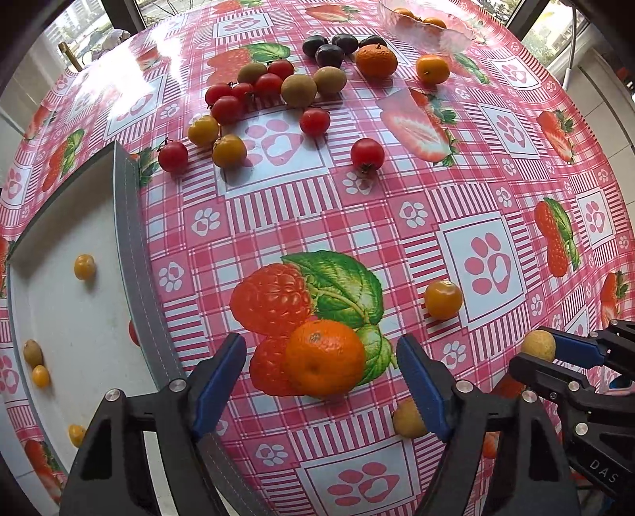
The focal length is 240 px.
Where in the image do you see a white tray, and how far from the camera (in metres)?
(131, 237), 0.115 metres

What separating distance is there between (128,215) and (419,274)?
18.7 cm

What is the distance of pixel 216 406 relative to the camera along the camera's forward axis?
7.1cm

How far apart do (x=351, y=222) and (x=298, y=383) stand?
96mm

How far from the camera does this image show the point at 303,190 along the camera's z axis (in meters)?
0.147

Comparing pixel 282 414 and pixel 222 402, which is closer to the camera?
pixel 222 402

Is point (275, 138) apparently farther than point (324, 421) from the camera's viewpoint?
Yes

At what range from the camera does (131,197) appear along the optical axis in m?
0.125

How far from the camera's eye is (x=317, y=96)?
162mm

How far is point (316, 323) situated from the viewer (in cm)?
11.9

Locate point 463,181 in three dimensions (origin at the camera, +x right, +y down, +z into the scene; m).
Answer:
(0.110, -0.068, 0.155)

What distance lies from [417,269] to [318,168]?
9.0 cm

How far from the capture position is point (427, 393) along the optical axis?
76 millimetres

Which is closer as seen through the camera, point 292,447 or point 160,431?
point 160,431

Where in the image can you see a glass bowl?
(456, 33)

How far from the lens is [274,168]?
149 millimetres

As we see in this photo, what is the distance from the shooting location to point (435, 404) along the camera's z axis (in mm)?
69

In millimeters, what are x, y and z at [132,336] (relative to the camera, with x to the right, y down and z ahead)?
(-110, 39, 110)

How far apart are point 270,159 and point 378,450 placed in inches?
8.03
